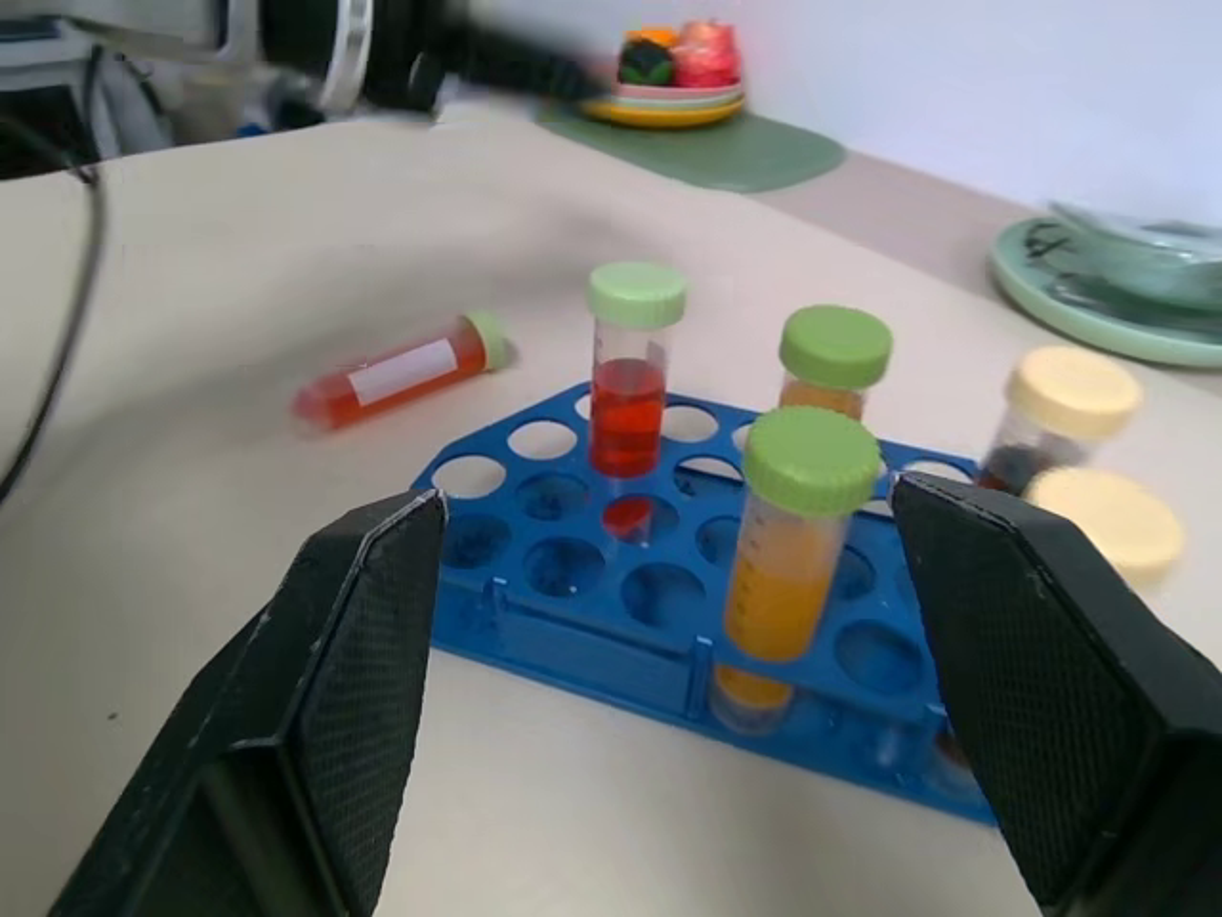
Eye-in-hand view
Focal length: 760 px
### Range to the blue rack, in inches?
roughly 9.3 inches

### Would you mind estimating how wide the pale green cap @ (x=812, y=459) is, in inches?
roughly 1.3 inches

### Checking: how far is the pale green cap @ (x=812, y=459) from my camera right now, in inches?
roughly 7.2 inches

